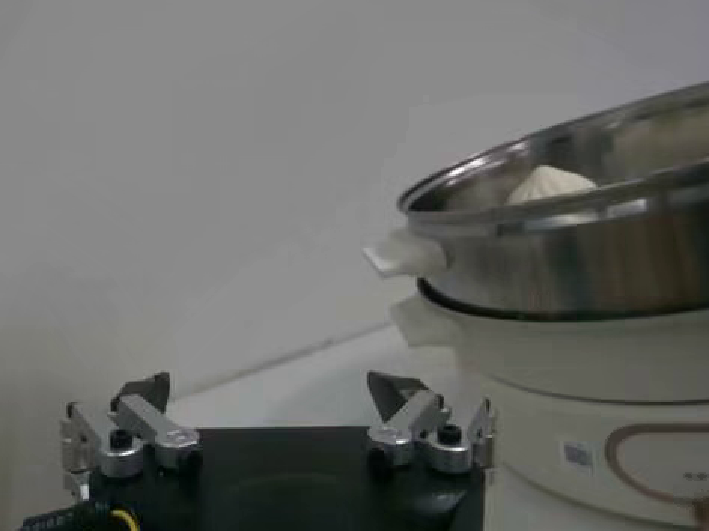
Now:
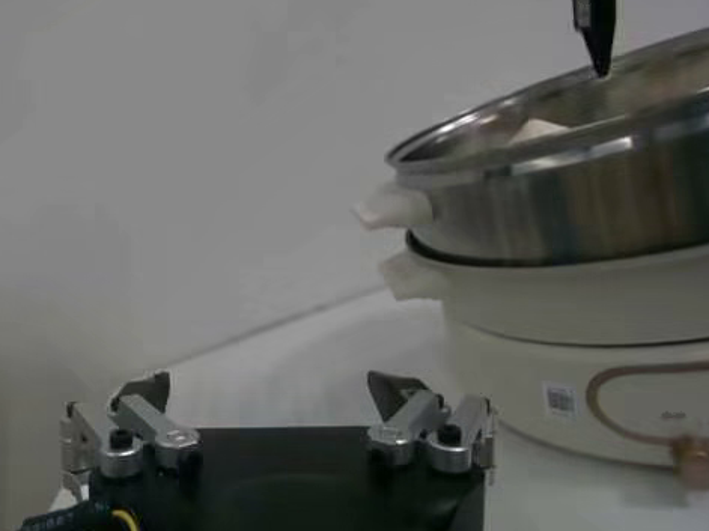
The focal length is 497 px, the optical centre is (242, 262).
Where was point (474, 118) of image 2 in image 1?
[484, 162]
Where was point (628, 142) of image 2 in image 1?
[642, 204]
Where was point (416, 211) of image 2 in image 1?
[429, 260]
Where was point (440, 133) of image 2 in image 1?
[450, 176]
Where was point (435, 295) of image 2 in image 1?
[448, 343]
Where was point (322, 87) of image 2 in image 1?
[332, 126]
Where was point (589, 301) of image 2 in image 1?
[605, 358]
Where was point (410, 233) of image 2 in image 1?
[422, 279]
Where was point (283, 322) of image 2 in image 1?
[291, 357]
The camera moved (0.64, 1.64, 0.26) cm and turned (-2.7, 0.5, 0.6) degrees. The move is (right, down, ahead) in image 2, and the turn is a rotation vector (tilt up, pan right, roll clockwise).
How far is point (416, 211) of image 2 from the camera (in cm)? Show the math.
Match in image 1: (429, 260)
Lens distortion: small
With the camera's turn undone = (429, 260) rotated by (2.7, -0.5, -0.6) degrees = (424, 235)
Shift in y = 235 − 211 = 24 px
Pixels from centre = 235 − 262 = -27 px
Depth = (focal length × move down − pixels from centre × move ahead) / shift = (497 × 1.64 − (-27) × 0.26) / 24 = (815.08 − (-7.02)) / 24 = 822.1 / 24 = 34.3 cm
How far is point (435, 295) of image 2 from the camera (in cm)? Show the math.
Match in image 1: (448, 343)
Lens distortion: small
With the camera's turn undone = (448, 343) rotated by (2.7, -0.5, -0.6) degrees = (442, 317)
Shift in y = 317 − 295 = 22 px
Pixels from centre = 317 − 262 = 55 px
Depth = (focal length × move down − pixels from centre × move ahead) / shift = (497 × 1.64 − 55 × 0.26) / 22 = (815.08 − 14.3) / 22 = 800.78 / 22 = 36.4 cm
